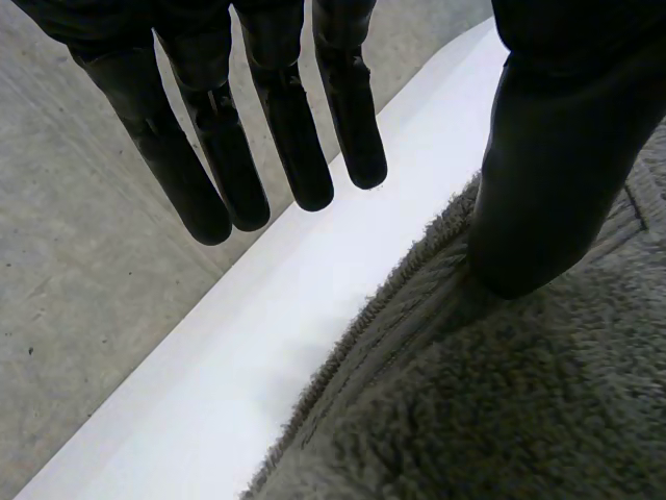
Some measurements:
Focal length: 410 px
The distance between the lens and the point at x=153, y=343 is 51.7 centimeters.
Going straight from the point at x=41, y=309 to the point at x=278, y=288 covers 28.8 centimeters.
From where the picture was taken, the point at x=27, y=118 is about 45.5 centimeters away.
